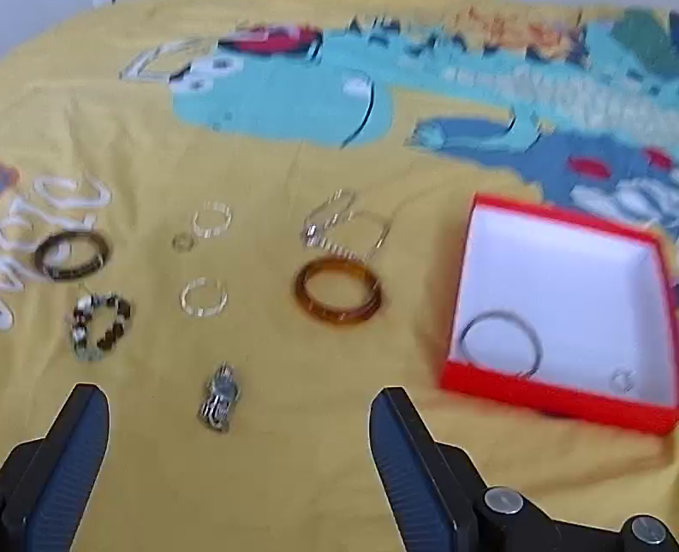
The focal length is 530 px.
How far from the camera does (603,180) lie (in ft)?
1.971

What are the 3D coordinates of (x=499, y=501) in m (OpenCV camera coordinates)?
(0.028, 0.037, 0.081)

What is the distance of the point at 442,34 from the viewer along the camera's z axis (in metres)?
0.957

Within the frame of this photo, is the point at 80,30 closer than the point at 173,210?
No

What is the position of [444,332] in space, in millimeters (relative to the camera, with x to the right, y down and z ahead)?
(86, 45, 422)

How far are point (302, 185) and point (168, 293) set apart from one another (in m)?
0.196

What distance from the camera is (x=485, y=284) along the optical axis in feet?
1.519

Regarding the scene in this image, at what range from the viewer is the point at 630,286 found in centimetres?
46.7

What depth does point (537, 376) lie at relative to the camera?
396 mm

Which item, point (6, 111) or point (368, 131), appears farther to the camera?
point (6, 111)

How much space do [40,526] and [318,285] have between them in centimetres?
39.4

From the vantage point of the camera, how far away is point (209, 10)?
109.4 centimetres

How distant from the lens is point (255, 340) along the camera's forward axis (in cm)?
41.0

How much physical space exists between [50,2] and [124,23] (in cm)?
128.2

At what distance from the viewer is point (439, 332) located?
42.3cm

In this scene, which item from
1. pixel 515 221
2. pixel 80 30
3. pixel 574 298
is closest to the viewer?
pixel 574 298

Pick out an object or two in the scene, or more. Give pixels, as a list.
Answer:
- silver chain [342, 224]
- silver hoop [497, 345]
- small ring [623, 380]
- dark bangle [74, 257]
- amber bangle [336, 293]
- clear ring [202, 297]

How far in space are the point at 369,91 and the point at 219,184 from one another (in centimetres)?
30.8
